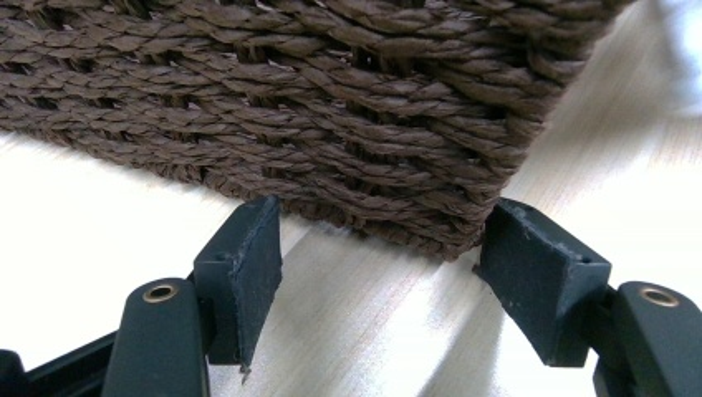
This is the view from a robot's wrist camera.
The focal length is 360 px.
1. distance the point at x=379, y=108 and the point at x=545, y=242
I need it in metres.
0.052 m
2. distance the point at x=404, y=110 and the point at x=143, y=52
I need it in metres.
0.085 m
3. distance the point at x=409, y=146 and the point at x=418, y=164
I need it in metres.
0.015 m
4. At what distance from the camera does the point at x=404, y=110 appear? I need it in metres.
0.095 m
